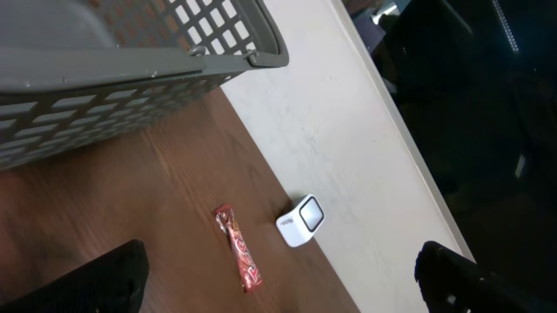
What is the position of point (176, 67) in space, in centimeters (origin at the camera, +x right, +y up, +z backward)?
(-6.0, 5.1, -16.1)

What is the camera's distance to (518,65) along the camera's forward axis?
658 mm

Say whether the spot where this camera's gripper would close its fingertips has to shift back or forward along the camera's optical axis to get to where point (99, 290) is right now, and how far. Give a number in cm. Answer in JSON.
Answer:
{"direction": "back", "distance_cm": 2.0}

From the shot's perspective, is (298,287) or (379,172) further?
(379,172)

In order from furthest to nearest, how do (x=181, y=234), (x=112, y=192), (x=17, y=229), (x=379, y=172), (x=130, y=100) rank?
(x=379, y=172), (x=181, y=234), (x=112, y=192), (x=17, y=229), (x=130, y=100)

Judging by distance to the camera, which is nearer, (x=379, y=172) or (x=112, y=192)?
(x=112, y=192)

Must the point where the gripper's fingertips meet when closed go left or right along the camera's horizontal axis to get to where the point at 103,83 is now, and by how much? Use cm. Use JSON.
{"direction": "left", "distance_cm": 7.4}

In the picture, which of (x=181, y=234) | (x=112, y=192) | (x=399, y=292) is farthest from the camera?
(x=399, y=292)

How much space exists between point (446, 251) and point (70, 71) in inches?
5.60

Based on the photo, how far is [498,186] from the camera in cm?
75.0

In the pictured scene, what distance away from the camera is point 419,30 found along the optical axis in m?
0.68

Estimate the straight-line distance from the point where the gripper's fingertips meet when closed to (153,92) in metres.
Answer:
0.21

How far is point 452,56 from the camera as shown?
2.237 ft

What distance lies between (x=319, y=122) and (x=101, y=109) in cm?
59.0

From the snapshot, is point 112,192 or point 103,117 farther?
point 112,192

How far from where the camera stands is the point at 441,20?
26.15 inches

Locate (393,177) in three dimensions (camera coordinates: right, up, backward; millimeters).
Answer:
(303, -56, -756)

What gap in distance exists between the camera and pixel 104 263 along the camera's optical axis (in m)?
0.08

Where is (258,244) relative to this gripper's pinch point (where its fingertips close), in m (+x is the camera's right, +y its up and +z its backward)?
(-0.048, -0.158, -0.520)

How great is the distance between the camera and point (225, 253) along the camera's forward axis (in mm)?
524

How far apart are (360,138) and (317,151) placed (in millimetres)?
121

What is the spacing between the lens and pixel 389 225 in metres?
0.80

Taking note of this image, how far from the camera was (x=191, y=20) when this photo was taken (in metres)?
0.43

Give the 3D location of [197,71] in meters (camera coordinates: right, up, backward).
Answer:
(-0.056, 0.057, -0.190)

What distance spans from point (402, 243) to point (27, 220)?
82.5 centimetres

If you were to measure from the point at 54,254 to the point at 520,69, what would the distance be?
939mm

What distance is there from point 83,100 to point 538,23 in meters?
0.87
